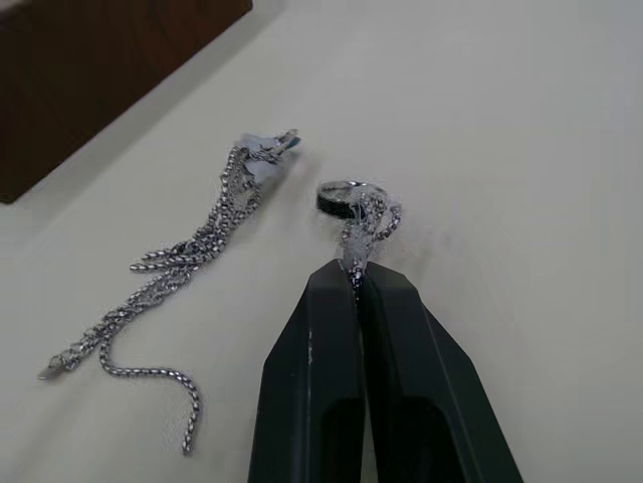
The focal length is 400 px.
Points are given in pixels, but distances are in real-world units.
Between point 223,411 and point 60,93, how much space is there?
133 millimetres

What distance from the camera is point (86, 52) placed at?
149mm

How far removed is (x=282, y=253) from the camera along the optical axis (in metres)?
0.118

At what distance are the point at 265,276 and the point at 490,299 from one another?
6.2 cm

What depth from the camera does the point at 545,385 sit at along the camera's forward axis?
8.8 centimetres

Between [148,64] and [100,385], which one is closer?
[100,385]

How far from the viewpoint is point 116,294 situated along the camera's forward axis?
0.372 ft

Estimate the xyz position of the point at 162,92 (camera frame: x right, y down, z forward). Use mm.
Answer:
(-74, -69, 181)

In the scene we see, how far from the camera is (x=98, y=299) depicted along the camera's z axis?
0.112 m

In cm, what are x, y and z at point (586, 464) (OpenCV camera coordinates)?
(5.4, 4.6, 7.9)

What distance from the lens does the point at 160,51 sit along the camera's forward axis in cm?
18.0

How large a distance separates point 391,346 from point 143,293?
0.077m

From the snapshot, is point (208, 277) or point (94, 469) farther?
point (208, 277)

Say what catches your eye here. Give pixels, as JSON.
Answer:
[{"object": "short silver chain", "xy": [364, 224]}]

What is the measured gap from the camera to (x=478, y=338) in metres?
0.095

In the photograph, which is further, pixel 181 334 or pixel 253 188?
pixel 253 188

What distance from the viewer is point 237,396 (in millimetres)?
93

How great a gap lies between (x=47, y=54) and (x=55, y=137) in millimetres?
29
